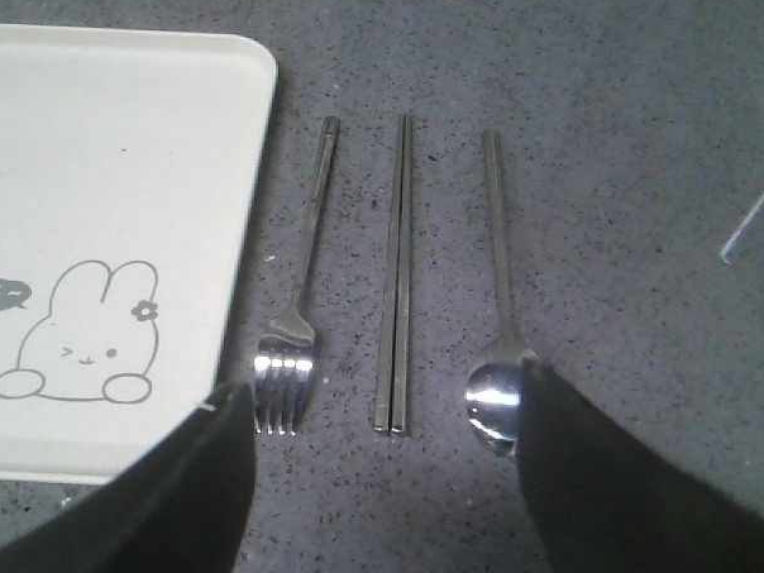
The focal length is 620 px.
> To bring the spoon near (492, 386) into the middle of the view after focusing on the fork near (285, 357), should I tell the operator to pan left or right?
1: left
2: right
2
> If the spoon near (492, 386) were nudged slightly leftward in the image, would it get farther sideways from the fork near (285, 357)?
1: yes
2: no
2
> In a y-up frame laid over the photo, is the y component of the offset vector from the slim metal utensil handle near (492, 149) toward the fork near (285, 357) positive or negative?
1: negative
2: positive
1
